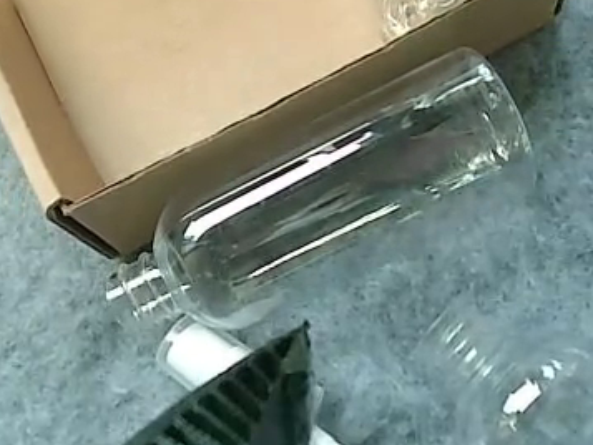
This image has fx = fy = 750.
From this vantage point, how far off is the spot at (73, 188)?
Depth: 7.7 in.
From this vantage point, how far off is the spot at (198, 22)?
Depth: 9.5 in.
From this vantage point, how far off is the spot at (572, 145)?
Depth: 8.2 in.
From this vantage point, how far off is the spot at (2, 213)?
Depth: 9.2 in.
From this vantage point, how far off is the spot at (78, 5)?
Depth: 9.9 in.
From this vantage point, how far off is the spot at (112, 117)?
Depth: 9.3 in.
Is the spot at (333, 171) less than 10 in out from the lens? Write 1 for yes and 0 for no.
1
